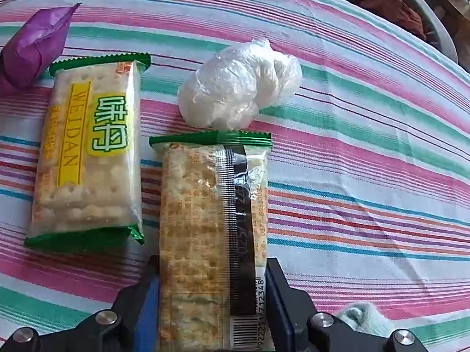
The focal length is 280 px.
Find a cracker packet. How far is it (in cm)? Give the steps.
Position in the image: (213, 237)
Endpoints: (159, 247), (266, 244)
Size in the image = √((266 - 159)² + (247 - 244)²) = 107 px
Actual size ≈ 4.2 cm
Depth = focal length · actual size / size in the image = 280 · 4.2 / 107 = 11.0 cm
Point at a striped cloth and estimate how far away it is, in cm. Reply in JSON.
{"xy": [374, 155], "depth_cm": 16.7}
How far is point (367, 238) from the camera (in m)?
0.143
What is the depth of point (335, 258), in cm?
13.6
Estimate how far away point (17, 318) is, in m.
0.098
